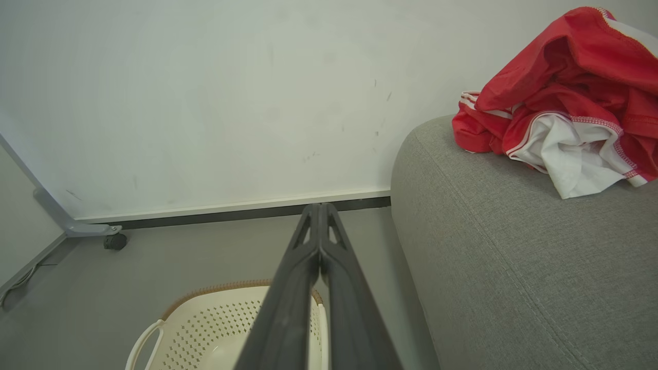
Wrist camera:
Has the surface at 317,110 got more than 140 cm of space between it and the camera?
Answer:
no
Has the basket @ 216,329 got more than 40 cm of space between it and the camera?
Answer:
yes
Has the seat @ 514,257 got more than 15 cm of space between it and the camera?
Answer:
yes
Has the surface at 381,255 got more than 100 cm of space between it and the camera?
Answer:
no
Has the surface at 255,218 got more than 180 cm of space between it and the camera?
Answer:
no
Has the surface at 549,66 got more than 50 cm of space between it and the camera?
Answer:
no
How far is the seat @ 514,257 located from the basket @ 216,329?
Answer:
54.9 cm
